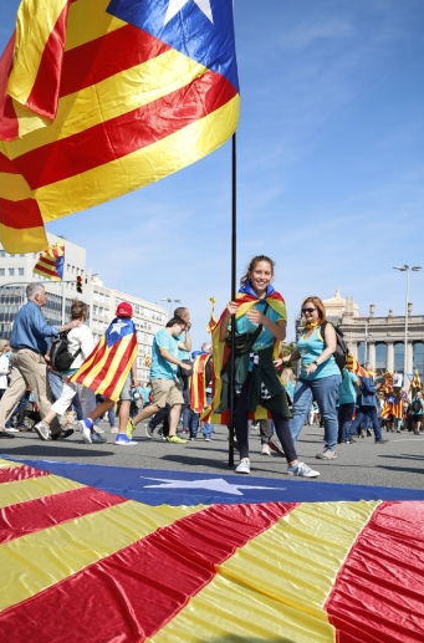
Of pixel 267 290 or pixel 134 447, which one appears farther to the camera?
pixel 134 447

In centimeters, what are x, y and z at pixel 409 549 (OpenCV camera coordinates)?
(85, 97, 317)

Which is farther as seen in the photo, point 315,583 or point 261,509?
point 261,509

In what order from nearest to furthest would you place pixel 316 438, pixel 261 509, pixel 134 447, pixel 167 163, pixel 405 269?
1. pixel 261 509
2. pixel 167 163
3. pixel 134 447
4. pixel 316 438
5. pixel 405 269

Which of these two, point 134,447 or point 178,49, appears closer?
point 178,49

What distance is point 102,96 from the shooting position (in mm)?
5524

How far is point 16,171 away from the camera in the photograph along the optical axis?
5338 mm

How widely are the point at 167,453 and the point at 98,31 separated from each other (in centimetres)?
518

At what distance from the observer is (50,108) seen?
16.4 feet

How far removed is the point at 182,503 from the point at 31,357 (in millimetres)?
6003

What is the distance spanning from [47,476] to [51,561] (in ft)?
6.95

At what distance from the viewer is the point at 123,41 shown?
222 inches

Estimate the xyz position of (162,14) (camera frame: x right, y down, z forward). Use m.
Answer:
(-0.39, -2.38, 5.80)

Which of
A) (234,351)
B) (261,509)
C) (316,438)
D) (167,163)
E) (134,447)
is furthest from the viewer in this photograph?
(316,438)

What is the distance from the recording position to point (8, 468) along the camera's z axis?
198 inches

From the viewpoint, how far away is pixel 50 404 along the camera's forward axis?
9.55m

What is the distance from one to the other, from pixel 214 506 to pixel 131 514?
0.53 m

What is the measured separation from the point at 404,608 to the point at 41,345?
801 centimetres

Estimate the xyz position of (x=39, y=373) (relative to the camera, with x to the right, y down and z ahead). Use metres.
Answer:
(-2.24, 0.68, 9.60)

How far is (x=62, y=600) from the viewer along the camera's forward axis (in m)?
2.25

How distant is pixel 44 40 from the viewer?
5047 millimetres

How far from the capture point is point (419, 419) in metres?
29.8

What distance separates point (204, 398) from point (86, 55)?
37.2 feet
